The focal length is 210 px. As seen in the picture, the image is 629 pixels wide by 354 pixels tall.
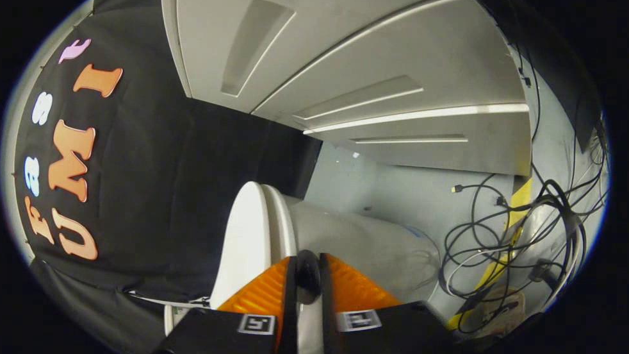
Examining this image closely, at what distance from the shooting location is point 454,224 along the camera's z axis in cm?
30.5

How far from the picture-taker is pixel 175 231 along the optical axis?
2.515 feet

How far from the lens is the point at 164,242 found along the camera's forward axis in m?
0.747

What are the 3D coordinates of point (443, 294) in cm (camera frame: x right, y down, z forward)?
(24.1, 25.0, 25.9)

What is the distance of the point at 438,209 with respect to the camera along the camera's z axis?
1.131ft

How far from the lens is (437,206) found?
1.137 ft

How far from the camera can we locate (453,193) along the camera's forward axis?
12.76 inches

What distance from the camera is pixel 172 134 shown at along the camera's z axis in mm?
643

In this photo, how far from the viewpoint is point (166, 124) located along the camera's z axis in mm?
615

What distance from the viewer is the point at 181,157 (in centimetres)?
69.1
